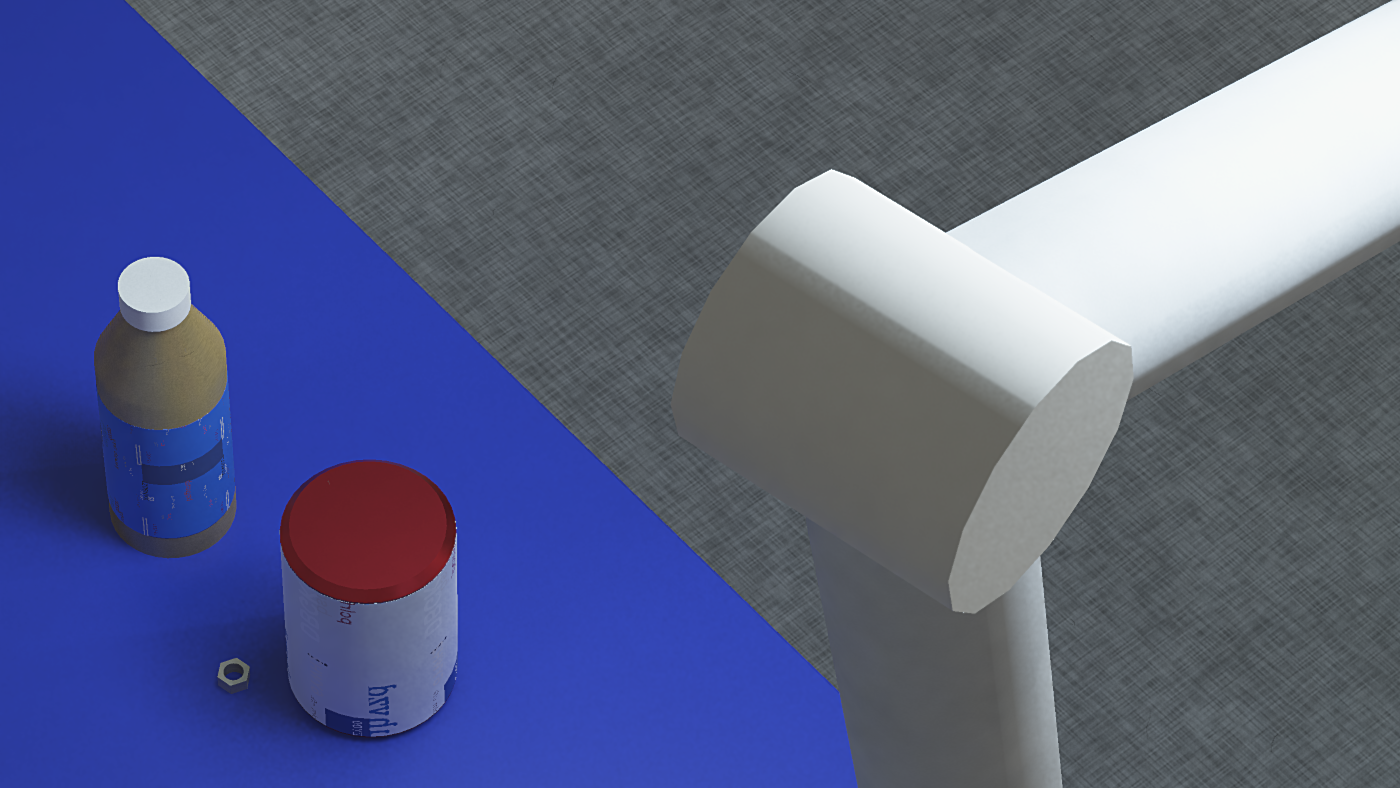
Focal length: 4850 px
(1) How wide is the can at (370, 597) from the gripper's point of view? Answer in a sentence.
Solution: I'd put it at 0.07 metres.
(2) For my lab report, what is the width of the bottle at (165, 416)? Tell me briefly.
Solution: Around 0.06 metres across.
(3) For this image, determine the depth of the bottle at (165, 416). Answer in a sentence.
Solution: I'd say 2.07 metres.
